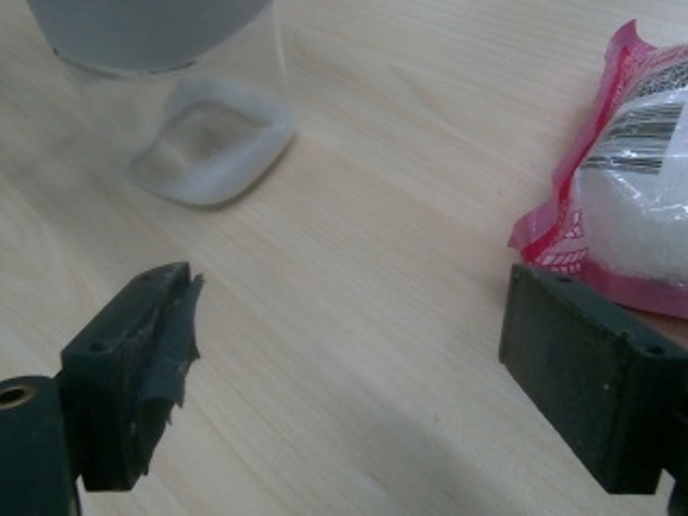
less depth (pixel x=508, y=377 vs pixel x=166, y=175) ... pixel x=508, y=377
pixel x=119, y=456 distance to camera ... 6 cm
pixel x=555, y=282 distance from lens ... 9 cm
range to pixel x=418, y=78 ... 25 cm
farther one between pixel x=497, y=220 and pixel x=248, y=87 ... pixel x=248, y=87
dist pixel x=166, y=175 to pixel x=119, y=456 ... 18 cm
